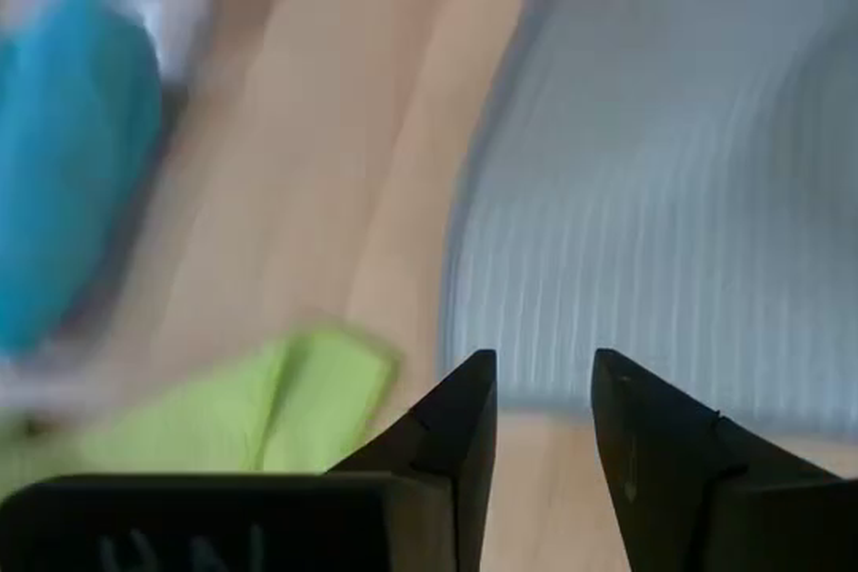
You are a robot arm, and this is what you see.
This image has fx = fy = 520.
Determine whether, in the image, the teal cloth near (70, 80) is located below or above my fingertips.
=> above
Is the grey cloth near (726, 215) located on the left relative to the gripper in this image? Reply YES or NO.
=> NO
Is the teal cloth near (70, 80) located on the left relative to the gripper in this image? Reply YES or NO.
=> YES
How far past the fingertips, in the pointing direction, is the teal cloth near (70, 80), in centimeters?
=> 14.2 cm
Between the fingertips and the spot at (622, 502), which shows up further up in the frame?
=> the fingertips
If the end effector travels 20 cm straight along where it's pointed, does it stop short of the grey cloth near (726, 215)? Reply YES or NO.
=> NO
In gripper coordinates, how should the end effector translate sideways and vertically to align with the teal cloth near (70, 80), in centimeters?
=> 19.6 cm left and 6.6 cm up
